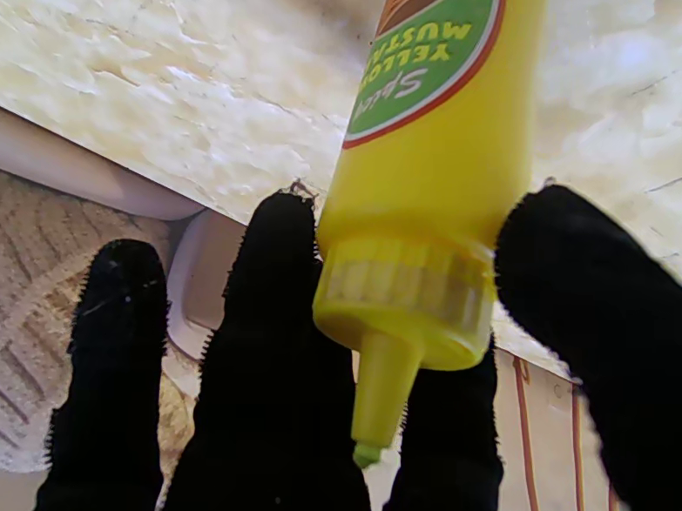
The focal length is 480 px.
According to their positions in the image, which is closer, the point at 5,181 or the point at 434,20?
the point at 434,20

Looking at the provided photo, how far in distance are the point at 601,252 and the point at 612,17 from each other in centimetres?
14.4

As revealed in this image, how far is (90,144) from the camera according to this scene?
12.70 inches

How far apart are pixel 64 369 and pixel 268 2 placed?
0.215 metres

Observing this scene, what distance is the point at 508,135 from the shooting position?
3.78 inches

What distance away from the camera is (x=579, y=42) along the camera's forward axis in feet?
0.581

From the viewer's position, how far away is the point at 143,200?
1.094 feet

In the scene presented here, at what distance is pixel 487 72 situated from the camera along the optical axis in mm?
99

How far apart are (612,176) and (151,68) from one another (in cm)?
23.5

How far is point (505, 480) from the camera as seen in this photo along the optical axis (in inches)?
17.15

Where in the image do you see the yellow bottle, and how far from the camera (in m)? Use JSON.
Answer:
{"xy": [439, 177], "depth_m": 0.088}

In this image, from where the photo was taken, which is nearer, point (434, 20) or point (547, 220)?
point (547, 220)

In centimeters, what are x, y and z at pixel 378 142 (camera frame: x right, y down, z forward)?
(0.7, -2.3, 9.6)

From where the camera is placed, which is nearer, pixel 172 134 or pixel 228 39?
pixel 228 39

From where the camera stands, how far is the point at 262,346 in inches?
3.49

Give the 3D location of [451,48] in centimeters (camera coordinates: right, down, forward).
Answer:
(2.3, -4.3, 10.2)

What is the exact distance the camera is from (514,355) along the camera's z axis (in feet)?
1.621

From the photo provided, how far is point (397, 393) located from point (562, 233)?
0.135 ft
